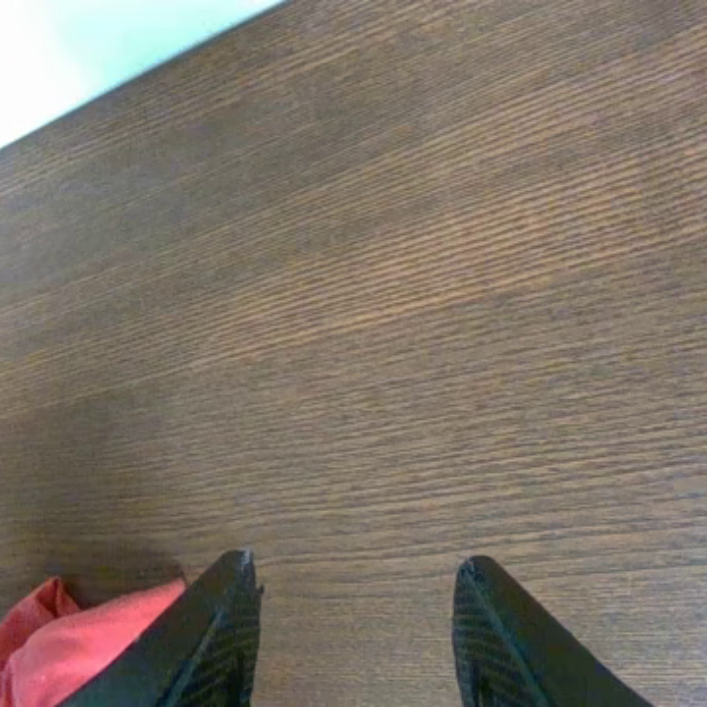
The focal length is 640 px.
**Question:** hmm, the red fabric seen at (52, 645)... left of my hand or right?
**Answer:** left

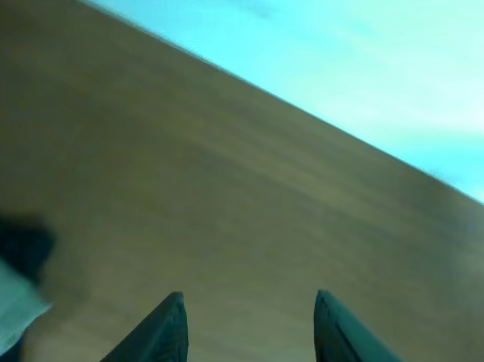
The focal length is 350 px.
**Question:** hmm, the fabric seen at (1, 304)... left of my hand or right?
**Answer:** left

